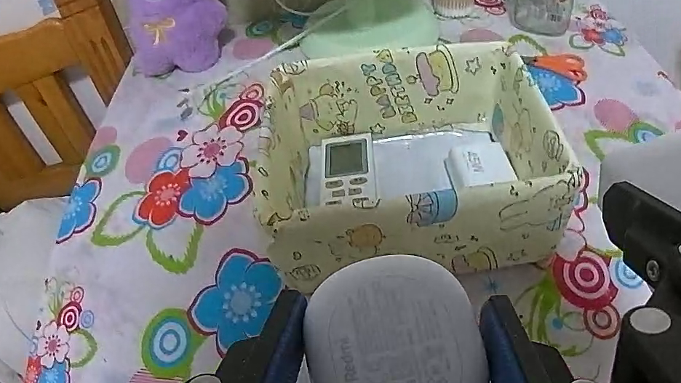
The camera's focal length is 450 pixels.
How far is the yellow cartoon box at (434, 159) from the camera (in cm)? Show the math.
Physical size ≈ 19.8 cm
Edges: (253, 183), (567, 142)
Apparent size = √((567 − 253)² + (183 − 142)²) = 317 px
Distance = focal length × physical size ÷ apparent size = 450 × 19.8 ÷ 317 = 28.1 cm
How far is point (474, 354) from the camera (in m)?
0.10
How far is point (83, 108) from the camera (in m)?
0.64
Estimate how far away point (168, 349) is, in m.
0.29
